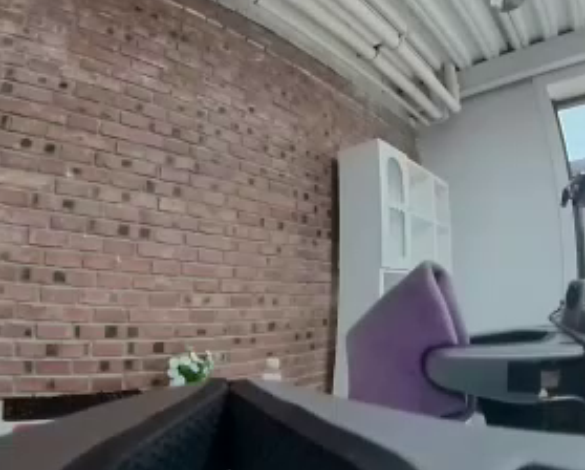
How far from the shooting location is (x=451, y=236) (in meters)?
2.500

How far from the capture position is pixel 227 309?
4.164ft

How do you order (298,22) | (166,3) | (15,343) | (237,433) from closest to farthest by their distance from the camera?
(237,433), (15,343), (166,3), (298,22)

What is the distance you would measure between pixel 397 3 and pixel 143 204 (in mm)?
2061

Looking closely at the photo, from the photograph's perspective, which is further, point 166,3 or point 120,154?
point 166,3

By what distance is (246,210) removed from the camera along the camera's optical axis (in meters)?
1.380

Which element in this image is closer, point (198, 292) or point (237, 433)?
point (237, 433)

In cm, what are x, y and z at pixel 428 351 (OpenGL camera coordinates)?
(9.7, -8.1, -21.5)

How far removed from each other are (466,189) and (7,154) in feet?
9.458

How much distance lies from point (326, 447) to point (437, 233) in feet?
7.634

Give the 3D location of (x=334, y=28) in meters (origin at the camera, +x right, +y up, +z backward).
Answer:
(0.267, 1.126, -1.581)

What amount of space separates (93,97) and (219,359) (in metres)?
1.129

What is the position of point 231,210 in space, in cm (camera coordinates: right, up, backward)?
(-25.6, 10.3, -132.2)

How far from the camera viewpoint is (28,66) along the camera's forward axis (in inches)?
29.58

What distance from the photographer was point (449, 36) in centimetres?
214.9

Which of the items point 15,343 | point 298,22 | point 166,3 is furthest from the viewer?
point 298,22

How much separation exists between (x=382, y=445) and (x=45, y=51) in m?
1.319

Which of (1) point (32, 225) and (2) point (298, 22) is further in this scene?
(2) point (298, 22)

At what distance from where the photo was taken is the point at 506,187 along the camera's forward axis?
2294mm

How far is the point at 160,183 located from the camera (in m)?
1.096

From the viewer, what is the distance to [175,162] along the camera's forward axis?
114.6 centimetres

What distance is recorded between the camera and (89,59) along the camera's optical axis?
90.7cm

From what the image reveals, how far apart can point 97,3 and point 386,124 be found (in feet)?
7.104
